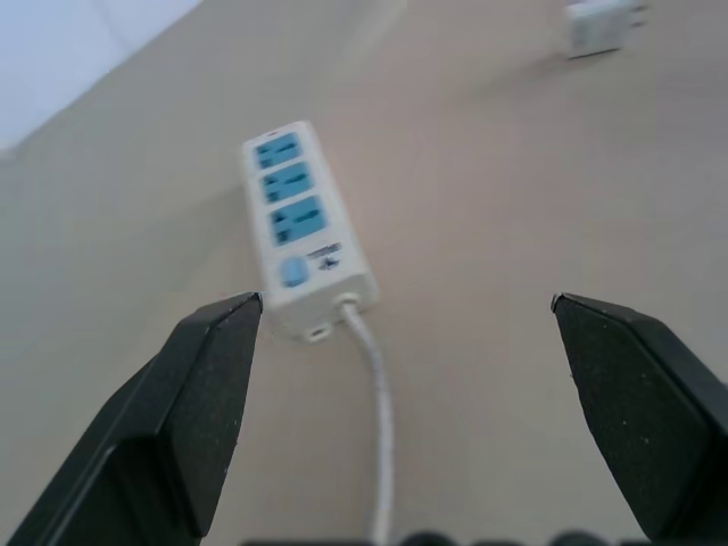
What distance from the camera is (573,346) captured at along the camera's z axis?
9.6 cm

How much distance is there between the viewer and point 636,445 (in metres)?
0.073

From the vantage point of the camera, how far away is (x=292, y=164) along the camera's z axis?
0.960ft

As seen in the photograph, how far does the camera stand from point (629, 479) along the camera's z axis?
0.246ft

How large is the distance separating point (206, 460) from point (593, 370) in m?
0.072

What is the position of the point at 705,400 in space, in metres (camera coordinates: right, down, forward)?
(0.047, 0.017, 0.061)

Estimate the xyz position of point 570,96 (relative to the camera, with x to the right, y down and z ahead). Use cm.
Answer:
(15.7, -13.6, 33.8)

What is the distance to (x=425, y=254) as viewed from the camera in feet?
0.911

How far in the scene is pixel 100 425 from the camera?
5.9 centimetres

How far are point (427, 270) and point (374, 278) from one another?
3.2cm

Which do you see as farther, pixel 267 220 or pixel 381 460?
pixel 267 220

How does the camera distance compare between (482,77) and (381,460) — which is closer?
(381,460)

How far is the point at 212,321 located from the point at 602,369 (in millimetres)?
72

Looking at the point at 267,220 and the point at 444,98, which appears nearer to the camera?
the point at 267,220

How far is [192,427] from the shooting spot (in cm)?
6.5

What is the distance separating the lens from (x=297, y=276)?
0.739 feet
